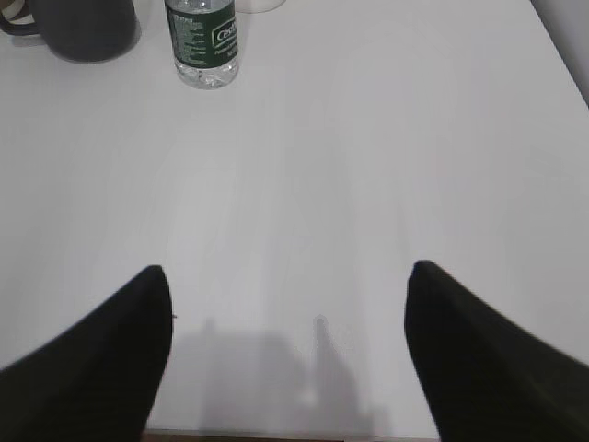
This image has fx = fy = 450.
Input: How far should the fingers shift up or down, in the wrist frame, to be in line with the bottle at (203, 28) in cm?
Output: Around 5.1 centimetres up, I think.
Input: Which way must you shift to be aligned with the bottle at (203, 28): left or right?
Output: Easy: left.
Input: What depth does the camera see the bottle at (203, 28) at in cm?
Output: I'd say 36.0 centimetres.
